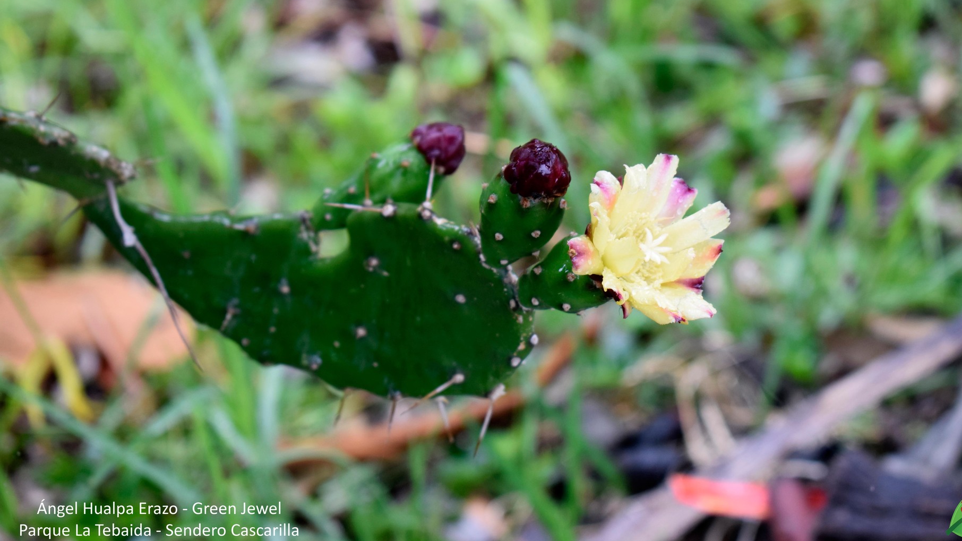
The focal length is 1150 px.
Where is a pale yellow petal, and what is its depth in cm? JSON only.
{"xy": [698, 227], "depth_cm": 40.8}
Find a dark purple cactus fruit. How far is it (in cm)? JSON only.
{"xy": [537, 170], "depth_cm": 39.6}
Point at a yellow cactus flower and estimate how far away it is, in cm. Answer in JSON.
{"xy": [651, 241], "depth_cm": 40.7}
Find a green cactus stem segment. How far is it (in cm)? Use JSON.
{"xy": [343, 298], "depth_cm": 48.7}
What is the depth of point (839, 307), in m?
0.80
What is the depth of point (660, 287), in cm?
40.9
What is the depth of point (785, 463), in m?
0.69
